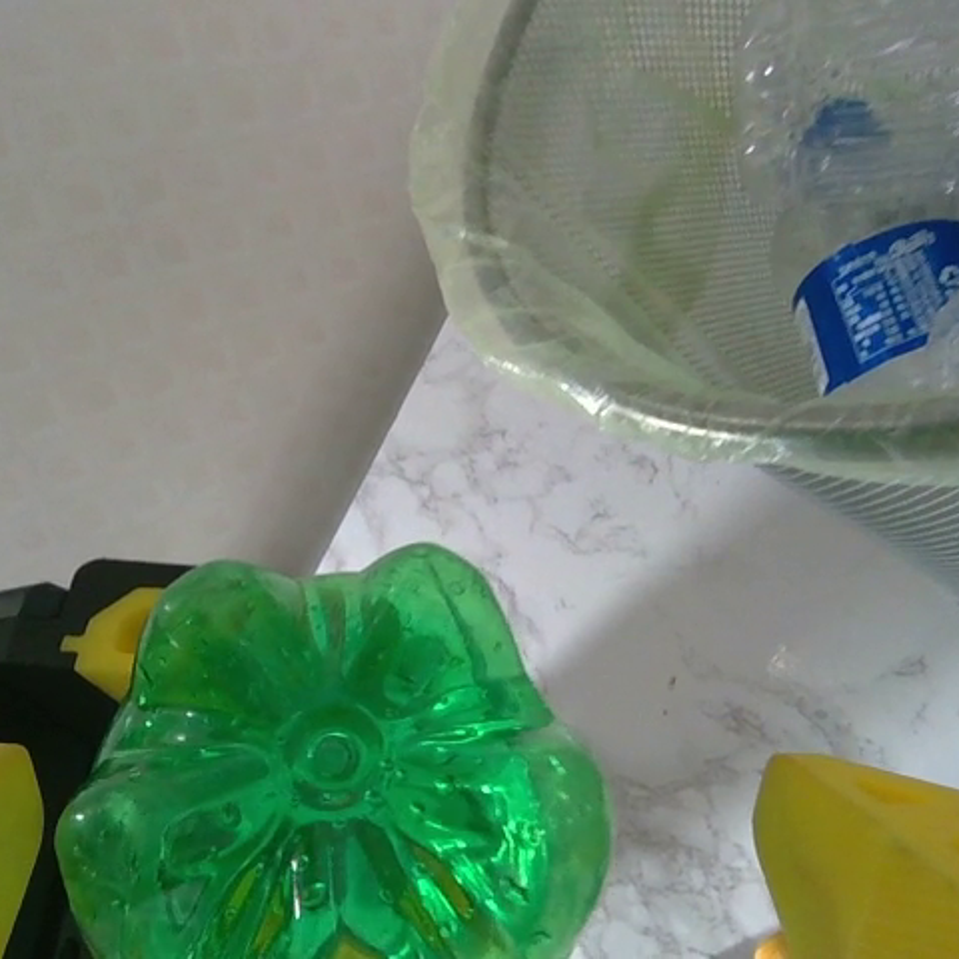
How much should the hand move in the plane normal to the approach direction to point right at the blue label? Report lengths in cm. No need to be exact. right 14, up 3
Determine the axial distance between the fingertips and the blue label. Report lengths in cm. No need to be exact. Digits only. 16
